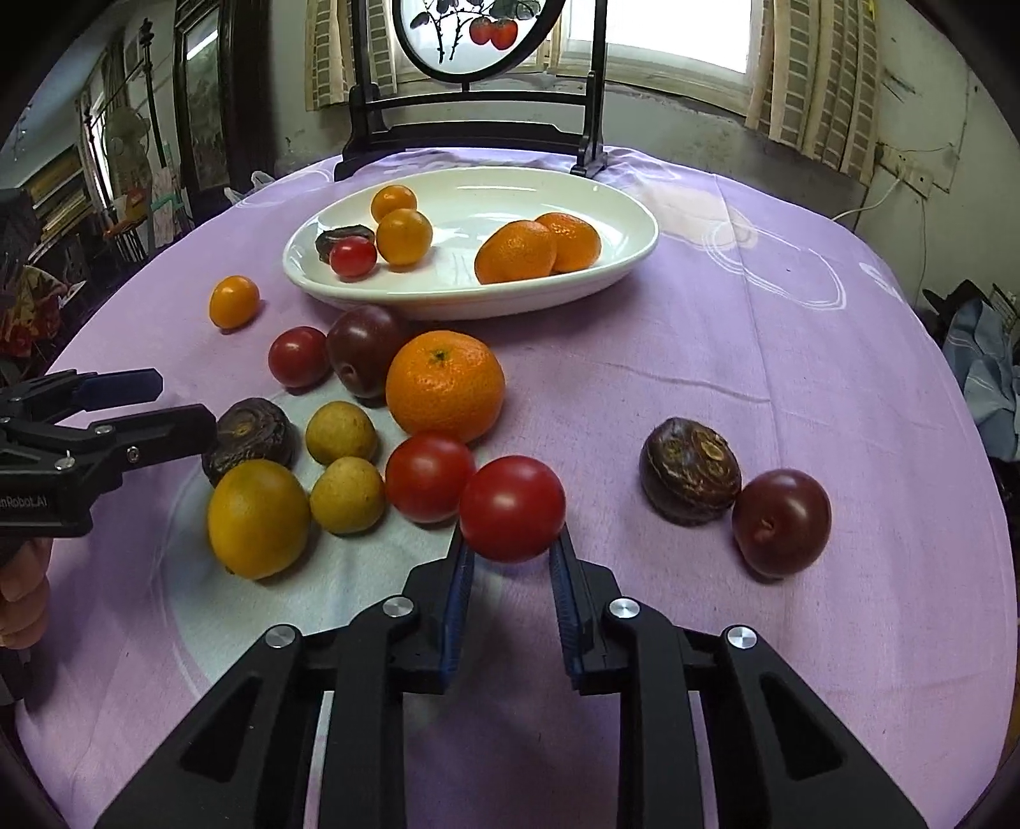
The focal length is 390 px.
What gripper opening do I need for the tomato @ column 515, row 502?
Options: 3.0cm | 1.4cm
3.0cm
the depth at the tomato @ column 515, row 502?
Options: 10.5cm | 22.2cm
10.5cm
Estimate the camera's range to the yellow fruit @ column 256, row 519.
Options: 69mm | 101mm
101mm
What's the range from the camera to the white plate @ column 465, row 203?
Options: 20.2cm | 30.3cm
30.3cm
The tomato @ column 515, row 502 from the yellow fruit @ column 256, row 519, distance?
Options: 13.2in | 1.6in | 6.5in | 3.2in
3.2in
